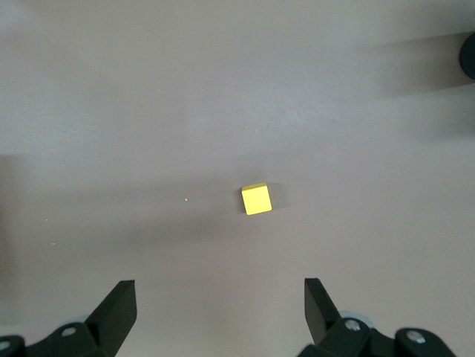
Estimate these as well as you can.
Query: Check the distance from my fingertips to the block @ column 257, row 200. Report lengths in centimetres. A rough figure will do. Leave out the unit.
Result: 39
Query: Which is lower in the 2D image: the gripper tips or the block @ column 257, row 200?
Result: the gripper tips
